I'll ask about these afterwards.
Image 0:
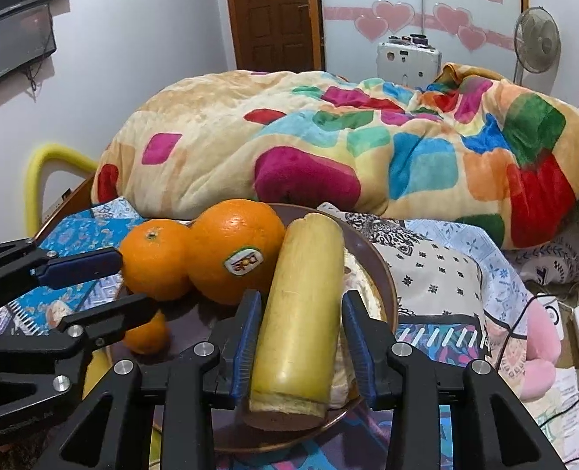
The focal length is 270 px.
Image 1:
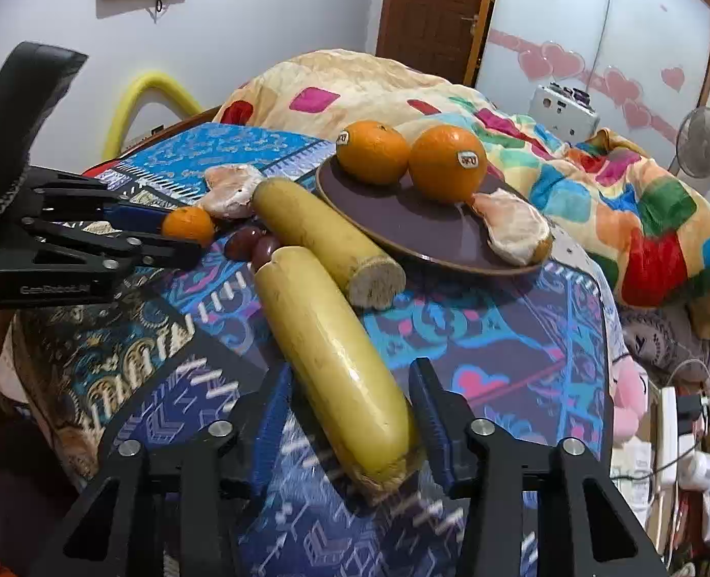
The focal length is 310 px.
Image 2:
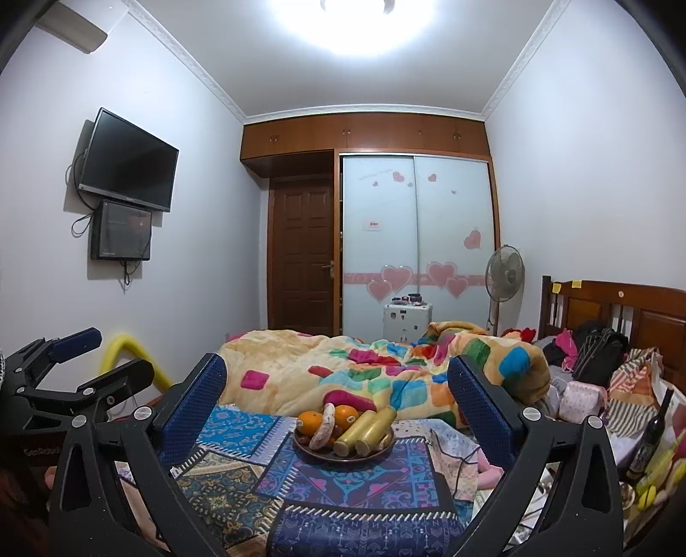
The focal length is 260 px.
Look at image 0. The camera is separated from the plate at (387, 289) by sixteen centimetres.
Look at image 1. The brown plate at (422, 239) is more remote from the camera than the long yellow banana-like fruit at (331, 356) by ten centimetres.
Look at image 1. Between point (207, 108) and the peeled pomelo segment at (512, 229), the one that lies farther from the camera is point (207, 108).
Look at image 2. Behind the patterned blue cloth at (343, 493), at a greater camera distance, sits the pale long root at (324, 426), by twelve centimetres.
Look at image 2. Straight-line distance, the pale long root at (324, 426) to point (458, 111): two hundred ninety-one centimetres.
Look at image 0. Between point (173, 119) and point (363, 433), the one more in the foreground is point (363, 433).
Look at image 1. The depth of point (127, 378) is twelve centimetres.
